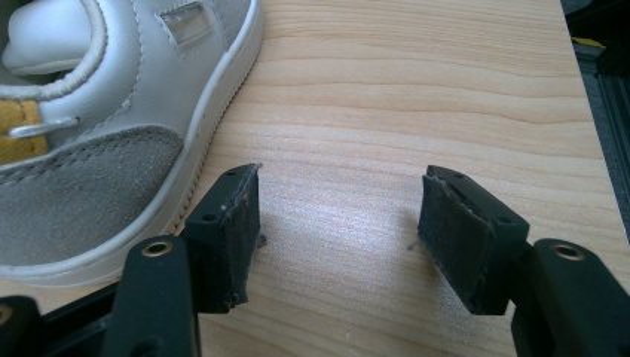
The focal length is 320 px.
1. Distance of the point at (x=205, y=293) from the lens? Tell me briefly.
6.9 cm.
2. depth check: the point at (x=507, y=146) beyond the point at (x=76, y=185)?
yes
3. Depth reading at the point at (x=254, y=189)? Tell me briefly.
Depth: 8.8 cm.
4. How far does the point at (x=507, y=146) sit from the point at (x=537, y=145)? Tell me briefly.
Approximately 1.2 cm.
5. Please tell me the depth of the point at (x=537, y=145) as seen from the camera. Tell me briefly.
Roughly 12.6 cm from the viewpoint.
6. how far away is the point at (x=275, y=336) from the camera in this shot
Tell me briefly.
Roughly 9.3 cm from the viewpoint.
